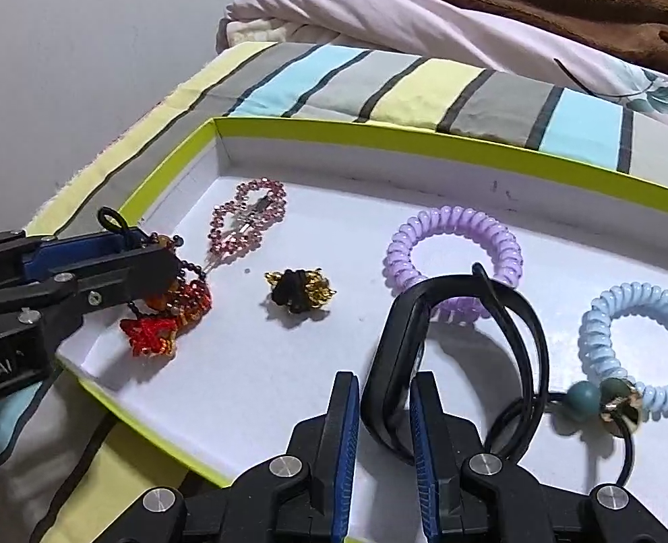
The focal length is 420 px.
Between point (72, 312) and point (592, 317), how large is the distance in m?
0.177

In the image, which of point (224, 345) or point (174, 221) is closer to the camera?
point (224, 345)

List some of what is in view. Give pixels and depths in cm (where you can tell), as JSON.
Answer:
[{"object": "purple coil tie", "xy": [455, 255]}, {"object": "red tassel", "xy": [162, 326], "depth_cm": 15.8}, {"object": "blue coil tie", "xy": [644, 353]}, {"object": "green bead", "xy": [580, 400], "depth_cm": 10.9}, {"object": "pink bead bracelet", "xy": [249, 218]}, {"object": "black wristband", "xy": [412, 346], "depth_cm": 12.6}]

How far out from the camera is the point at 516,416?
4.71 inches

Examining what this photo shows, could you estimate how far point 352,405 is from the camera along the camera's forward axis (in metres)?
0.101

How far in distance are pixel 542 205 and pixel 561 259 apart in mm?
26

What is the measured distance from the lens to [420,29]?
1.406ft

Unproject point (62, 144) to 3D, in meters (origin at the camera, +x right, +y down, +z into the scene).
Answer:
(-0.819, -0.377, 1.002)

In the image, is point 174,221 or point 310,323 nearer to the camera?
point 310,323

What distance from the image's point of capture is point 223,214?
192 millimetres

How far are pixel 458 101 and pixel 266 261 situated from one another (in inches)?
5.87

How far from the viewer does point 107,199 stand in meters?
0.252

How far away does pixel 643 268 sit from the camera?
0.140m

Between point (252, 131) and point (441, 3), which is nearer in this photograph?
point (252, 131)

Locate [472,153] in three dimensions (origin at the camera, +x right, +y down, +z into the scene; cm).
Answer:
(5.8, -5.1, 16.4)

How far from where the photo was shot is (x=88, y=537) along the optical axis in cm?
12.0

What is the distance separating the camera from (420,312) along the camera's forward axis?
0.424 feet

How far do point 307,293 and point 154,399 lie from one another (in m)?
0.078
